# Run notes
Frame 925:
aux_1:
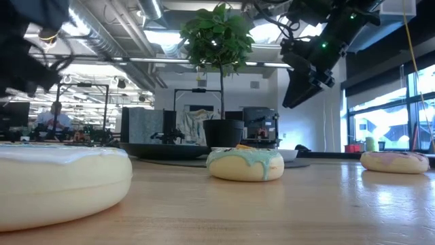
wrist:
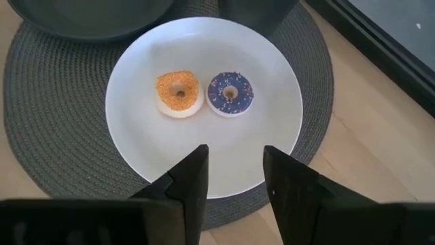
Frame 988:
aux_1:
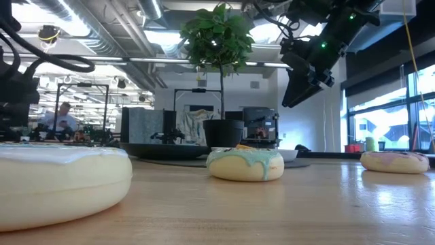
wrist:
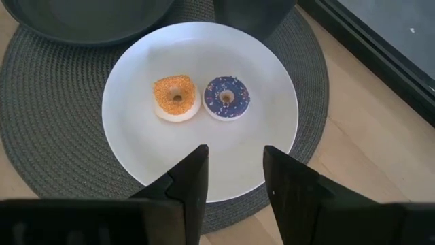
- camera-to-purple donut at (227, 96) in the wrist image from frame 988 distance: 0.231 m
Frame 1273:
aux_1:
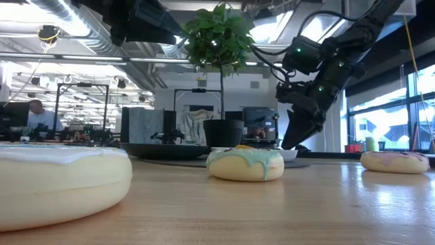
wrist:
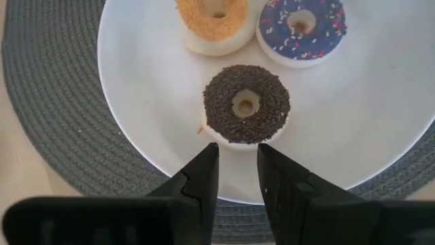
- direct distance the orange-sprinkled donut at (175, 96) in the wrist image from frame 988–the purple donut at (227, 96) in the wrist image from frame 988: 0.054 m
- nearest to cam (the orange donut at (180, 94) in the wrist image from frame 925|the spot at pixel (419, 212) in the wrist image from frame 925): The spot at pixel (419, 212) in the wrist image from frame 925
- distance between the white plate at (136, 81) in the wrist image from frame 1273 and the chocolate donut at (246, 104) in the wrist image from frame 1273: 0.075 m
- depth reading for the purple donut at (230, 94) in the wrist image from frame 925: 0.234 m
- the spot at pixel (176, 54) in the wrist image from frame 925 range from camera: 0.258 m
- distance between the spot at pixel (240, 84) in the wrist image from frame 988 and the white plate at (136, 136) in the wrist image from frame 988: 0.119 m
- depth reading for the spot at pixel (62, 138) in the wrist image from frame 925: 0.217 m
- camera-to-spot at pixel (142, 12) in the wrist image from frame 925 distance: 0.270 m
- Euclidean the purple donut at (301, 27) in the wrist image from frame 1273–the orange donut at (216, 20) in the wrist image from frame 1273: 0.048 m
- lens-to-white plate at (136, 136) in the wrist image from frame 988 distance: 0.220 m
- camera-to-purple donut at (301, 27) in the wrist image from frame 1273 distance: 0.123 m
